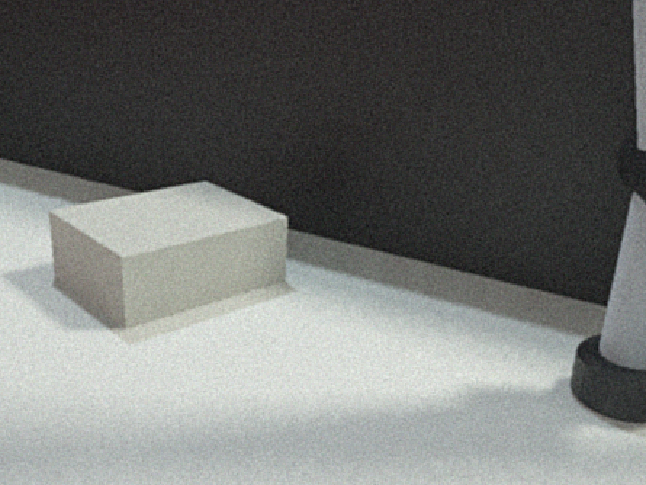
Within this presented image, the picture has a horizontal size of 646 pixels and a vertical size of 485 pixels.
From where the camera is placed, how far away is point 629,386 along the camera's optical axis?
0.502 meters

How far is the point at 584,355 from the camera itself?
52.9cm

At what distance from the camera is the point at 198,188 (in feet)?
2.432

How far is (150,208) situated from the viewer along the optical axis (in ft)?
2.230

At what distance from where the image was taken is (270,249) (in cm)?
67.6

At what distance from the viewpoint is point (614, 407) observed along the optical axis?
51.0 centimetres

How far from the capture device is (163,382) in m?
0.530

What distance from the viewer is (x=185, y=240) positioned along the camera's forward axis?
61.3 centimetres

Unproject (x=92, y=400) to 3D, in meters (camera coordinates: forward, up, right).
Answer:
(0.505, -0.104, -0.152)

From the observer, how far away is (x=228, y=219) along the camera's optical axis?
26.09 inches

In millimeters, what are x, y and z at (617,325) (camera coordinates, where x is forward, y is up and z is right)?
(511, -55, 195)

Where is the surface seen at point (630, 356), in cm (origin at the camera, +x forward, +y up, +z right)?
(51.0, -7.6, 20.4)
